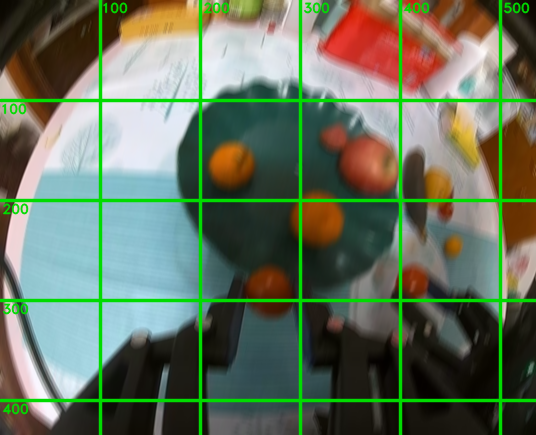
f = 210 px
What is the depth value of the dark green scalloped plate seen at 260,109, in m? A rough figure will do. 0.23 metres
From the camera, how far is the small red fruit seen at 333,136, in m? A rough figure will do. 0.22 metres
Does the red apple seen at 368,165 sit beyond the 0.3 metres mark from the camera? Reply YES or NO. NO
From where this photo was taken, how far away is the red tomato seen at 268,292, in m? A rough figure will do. 0.11 metres
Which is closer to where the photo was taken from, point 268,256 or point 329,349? point 329,349
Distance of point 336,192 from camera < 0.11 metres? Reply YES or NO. NO
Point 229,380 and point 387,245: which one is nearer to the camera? point 229,380
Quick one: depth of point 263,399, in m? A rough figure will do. 0.15 metres
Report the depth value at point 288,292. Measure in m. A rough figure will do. 0.11 metres
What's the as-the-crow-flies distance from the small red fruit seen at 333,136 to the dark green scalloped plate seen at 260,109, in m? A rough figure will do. 0.09 metres
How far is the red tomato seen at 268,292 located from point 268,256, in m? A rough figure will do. 0.07 metres
